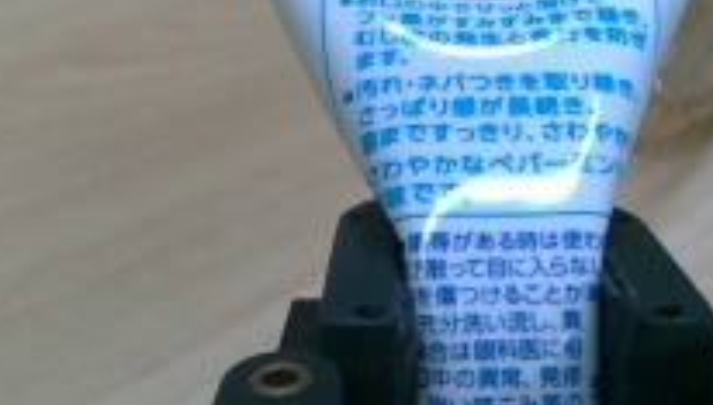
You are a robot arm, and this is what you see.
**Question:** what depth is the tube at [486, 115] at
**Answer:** 3.6 inches.

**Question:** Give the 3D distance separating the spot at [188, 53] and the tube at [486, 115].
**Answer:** 6.8 inches.

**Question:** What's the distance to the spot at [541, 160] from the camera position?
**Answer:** 3.5 inches.

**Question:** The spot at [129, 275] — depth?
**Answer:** 8.3 inches.

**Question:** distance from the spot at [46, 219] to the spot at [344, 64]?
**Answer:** 6.0 inches.

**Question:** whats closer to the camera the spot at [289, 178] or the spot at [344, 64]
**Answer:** The spot at [344, 64].

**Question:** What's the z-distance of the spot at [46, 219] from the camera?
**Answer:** 8.6 inches.

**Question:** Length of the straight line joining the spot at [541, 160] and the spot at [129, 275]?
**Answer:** 5.9 inches.

